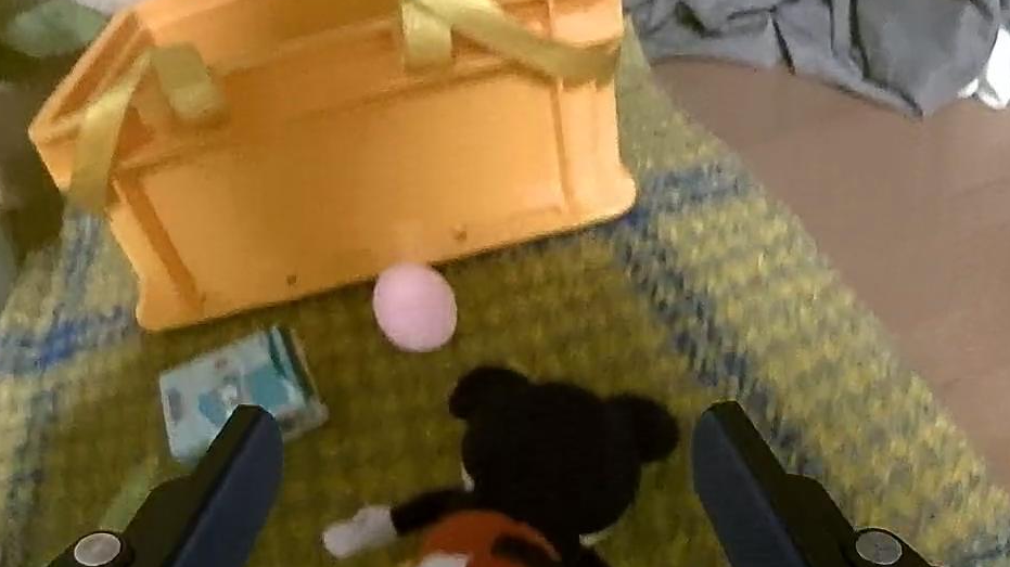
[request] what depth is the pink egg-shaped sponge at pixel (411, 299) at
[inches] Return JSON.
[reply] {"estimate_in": 11.9}
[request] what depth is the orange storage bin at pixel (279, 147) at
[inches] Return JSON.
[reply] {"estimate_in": 11.8}
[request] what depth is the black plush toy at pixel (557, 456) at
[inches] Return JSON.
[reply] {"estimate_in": 8.1}
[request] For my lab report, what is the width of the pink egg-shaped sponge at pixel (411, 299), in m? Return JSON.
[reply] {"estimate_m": 0.039}
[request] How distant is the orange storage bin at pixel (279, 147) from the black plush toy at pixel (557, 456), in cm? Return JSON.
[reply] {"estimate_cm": 18.9}
